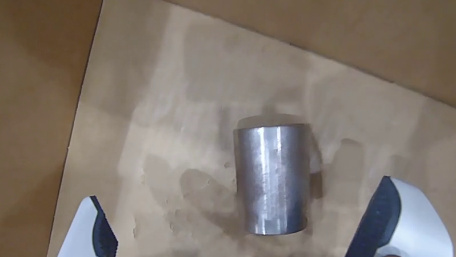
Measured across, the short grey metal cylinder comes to 3.6cm.
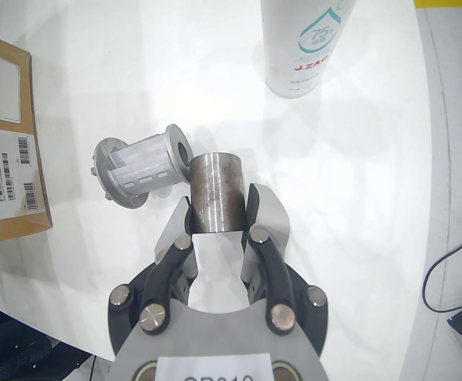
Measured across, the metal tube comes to 3.4cm.
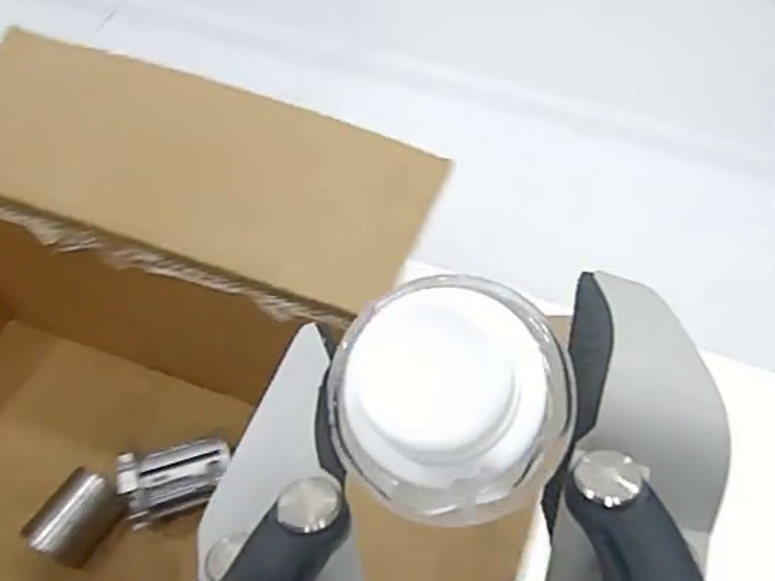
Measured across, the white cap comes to 3.1cm.
